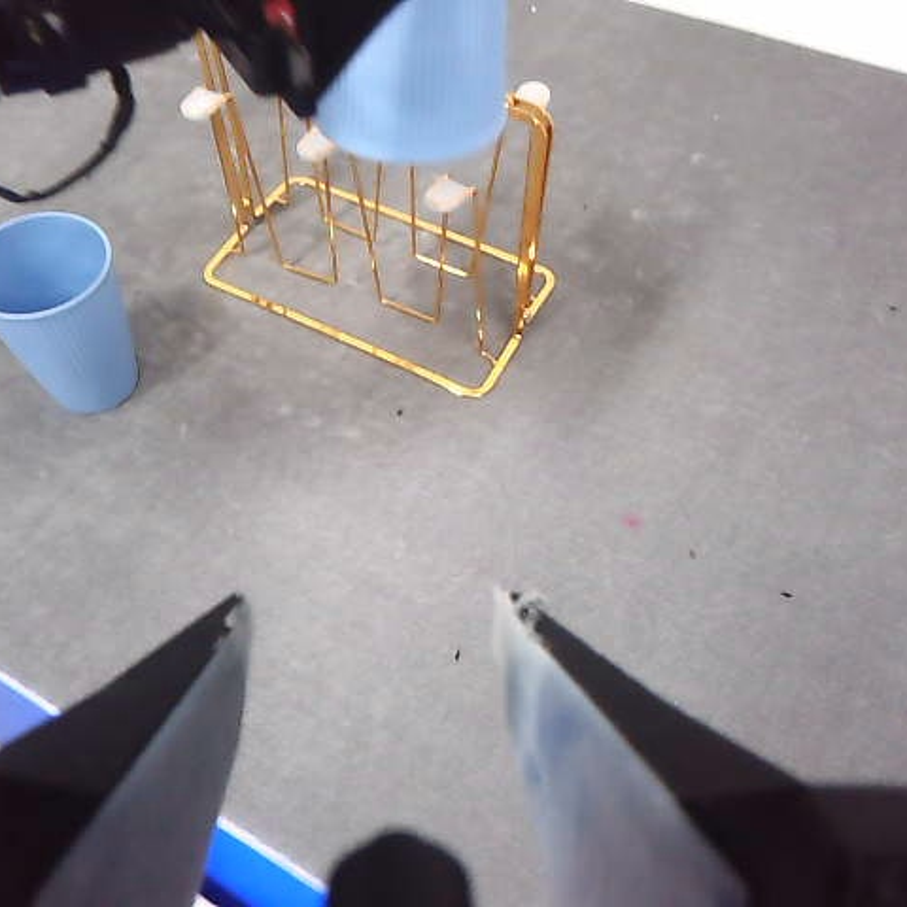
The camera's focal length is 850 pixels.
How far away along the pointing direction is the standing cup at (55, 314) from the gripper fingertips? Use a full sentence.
The fingertips would come level with the standing cup at (55, 314) after a forward move of 349mm.

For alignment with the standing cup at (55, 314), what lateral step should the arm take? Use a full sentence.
I need to move sideways to line up with the standing cup at (55, 314), and the move is 178mm to the left.

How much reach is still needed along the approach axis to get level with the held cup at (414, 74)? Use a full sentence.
For the fingertips to be even with the held cup at (414, 74), the arm must advance 220mm.

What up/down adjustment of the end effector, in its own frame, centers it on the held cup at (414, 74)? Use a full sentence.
In the end effector frame, the vertical misalignment between the approach axis and the held cup at (414, 74) is 87mm up.

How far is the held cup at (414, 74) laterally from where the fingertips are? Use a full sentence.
The arm's lateral step to align the jaws with the held cup at (414, 74) is 9mm to the right.

